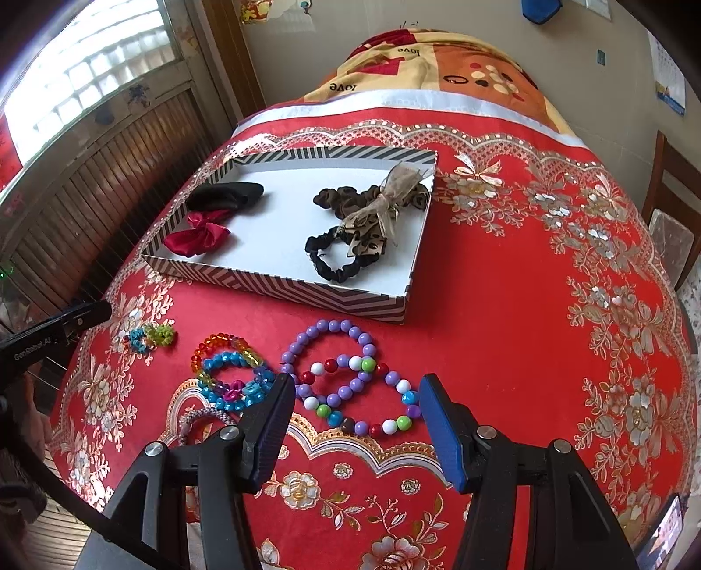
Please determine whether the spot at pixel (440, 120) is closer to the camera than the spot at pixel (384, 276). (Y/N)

N

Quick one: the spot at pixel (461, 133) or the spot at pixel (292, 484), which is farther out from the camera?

the spot at pixel (461, 133)

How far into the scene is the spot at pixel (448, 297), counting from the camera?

20.8 centimetres

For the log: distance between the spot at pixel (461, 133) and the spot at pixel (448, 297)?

29.3 centimetres

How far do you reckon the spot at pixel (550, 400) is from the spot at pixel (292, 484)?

18.9 centimetres

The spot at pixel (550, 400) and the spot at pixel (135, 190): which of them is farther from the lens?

the spot at pixel (135, 190)

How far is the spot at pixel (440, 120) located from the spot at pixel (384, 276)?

30.4 centimetres

